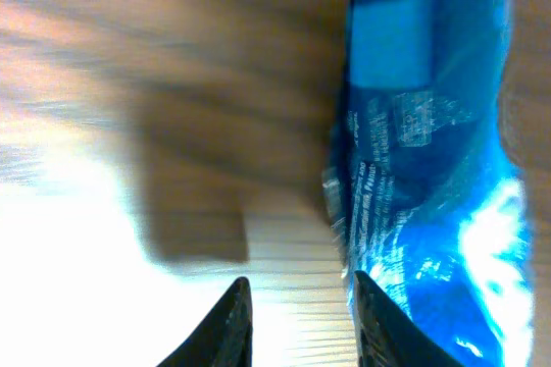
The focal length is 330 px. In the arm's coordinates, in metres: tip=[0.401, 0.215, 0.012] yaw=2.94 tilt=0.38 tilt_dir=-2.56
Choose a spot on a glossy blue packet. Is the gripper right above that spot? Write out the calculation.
Glossy blue packet: at (431, 174)
Spot straight below the gripper: (278, 274)
Gap right in the image ≈ 0.047 m
Gap up in the image ≈ 0.035 m
Image right, in the arm's axes = (cos(yaw), sin(yaw)) = (cos(2.94), sin(2.94)) = (-0.980, 0.200)
Image up, in the arm's axes = (-sin(yaw), cos(yaw)) = (-0.200, -0.980)
Move = gap right × image right + gap up × image up = 0.047 × (-0.980, 0.200) + 0.035 × (-0.200, -0.980) = (-0.053, -0.025) m
Goal = tip + move = (0.401, 0.215) + (-0.053, -0.025) = (0.348, 0.190) m
Length of the move = √((-0.053)² + (-0.025)²) = 0.059 m
Lined up (within 0.02 m)? 0.059 ≥ 0.02, so no
